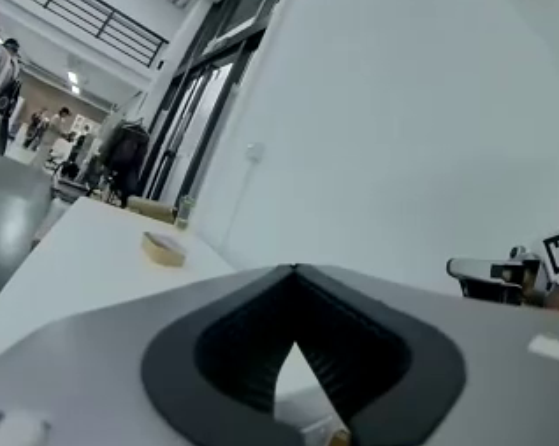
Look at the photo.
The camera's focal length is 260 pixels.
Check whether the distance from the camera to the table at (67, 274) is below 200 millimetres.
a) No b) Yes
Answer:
a
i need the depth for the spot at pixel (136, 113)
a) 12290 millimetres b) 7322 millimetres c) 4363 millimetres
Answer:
c
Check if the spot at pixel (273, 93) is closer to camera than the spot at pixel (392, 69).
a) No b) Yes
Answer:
a
